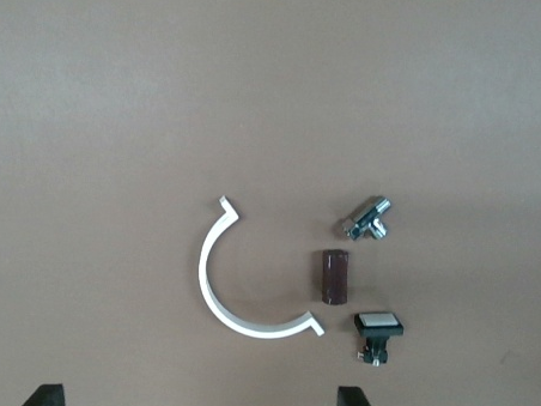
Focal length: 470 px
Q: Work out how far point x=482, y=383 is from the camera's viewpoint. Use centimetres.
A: Maybe 60.0 cm.
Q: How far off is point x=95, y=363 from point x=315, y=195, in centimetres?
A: Approximately 33.9 cm.
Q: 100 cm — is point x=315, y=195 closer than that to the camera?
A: Yes
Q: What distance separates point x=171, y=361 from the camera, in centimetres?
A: Approximately 55.5 cm.
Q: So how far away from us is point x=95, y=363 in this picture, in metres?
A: Approximately 0.546 m.
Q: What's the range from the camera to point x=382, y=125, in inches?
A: I'd estimate 21.5 in.
